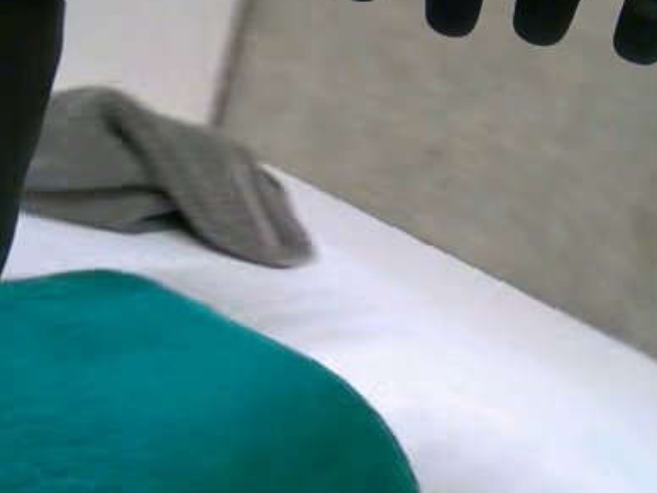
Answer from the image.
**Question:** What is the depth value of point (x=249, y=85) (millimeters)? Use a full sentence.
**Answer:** From where the picture was taken, point (x=249, y=85) is about 927 millimetres away.

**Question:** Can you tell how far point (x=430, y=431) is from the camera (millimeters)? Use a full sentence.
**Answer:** Point (x=430, y=431) appears at a camera distance of 341 millimetres.

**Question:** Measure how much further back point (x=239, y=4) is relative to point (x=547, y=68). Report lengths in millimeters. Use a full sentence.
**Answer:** The difference in camera distance, point (x=239, y=4) minus point (x=547, y=68), is 255 millimetres.

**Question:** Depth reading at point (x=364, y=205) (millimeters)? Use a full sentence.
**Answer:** Point (x=364, y=205) lies at roughly 806 millimetres from the camera.

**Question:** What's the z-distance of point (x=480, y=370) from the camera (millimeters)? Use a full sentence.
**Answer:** Along the camera's viewing axis, point (x=480, y=370) is 435 millimetres out.

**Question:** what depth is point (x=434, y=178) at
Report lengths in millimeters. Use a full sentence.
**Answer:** The depth of point (x=434, y=178) is 744 millimetres.

